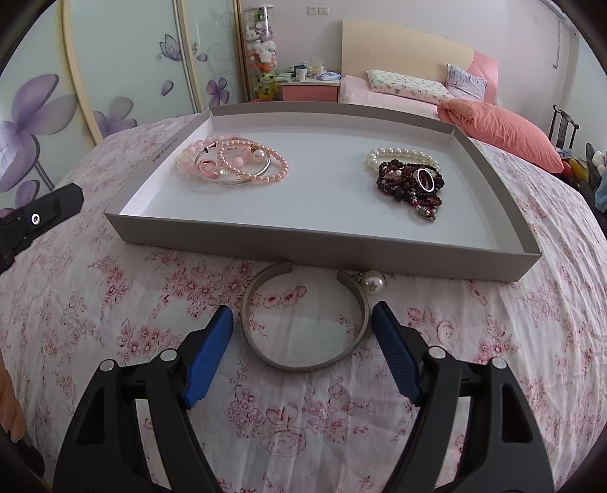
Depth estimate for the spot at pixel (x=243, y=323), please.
11.6 centimetres.
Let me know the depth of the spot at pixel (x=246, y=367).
10.5 centimetres.
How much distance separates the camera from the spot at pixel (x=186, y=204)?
18.1 centimetres.
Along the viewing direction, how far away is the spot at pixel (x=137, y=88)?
71.3 centimetres.
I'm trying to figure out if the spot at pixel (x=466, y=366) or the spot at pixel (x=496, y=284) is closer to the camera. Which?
The spot at pixel (x=466, y=366).
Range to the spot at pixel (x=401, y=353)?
7.7 centimetres.
